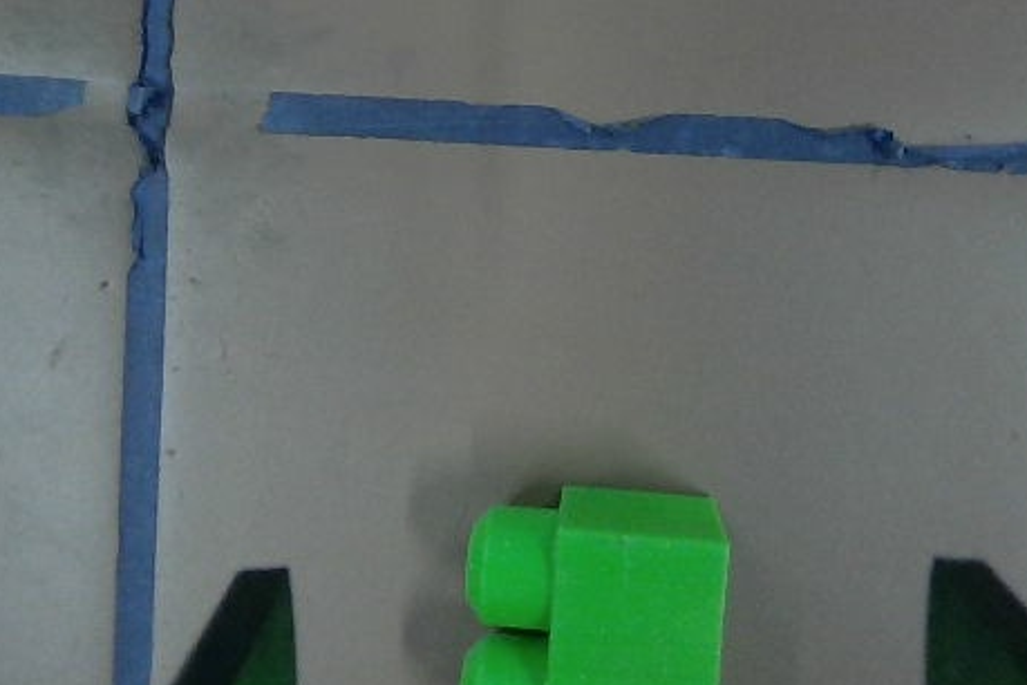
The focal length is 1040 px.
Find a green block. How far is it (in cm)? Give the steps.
Location: (609, 580)
Opposite edges: (480, 615), (721, 626)
Span in pixels = sqrt((721 - 480)^2 + (626 - 615)^2) = 241 px
Physical span: about 5.4 cm
Distance = focal length * physical span / span in pixels = 1040 * 5.4 / 241 = 23.3 cm
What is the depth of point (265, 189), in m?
0.260
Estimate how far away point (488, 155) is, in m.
0.257
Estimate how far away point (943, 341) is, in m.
0.254
